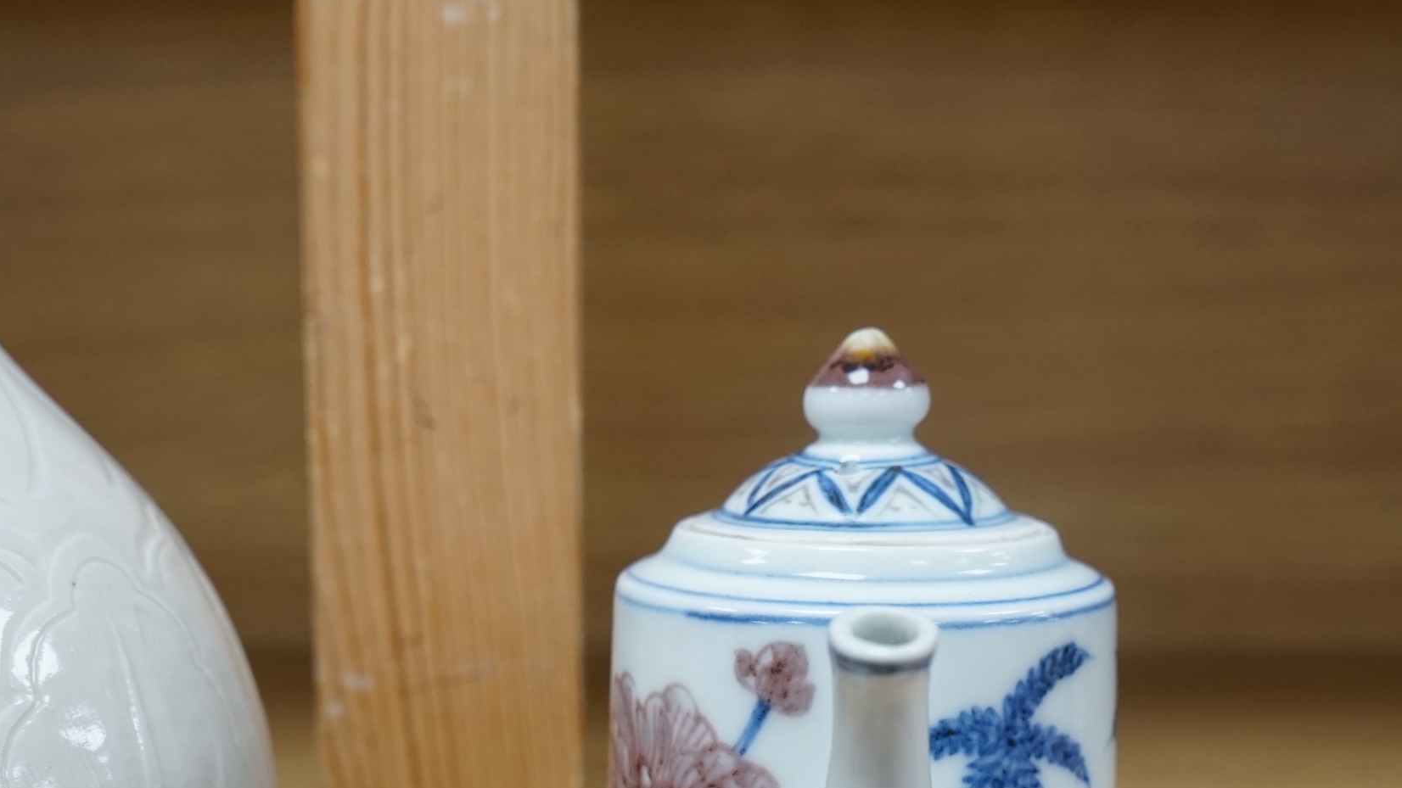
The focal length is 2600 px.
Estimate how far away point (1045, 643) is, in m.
0.405
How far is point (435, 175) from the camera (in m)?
0.499
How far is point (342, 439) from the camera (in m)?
0.508
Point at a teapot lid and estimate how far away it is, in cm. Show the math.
Pixel: (866, 512)
Endpoints: (626, 573), (1100, 578)
Apparent span = √((1100 − 626)² + (578 − 573)²) = 474 px
Physical span ≈ 7.5 cm
Depth = focal length × physical span ÷ apparent span = 2600 × 7.5 ÷ 474 = 41.1 cm
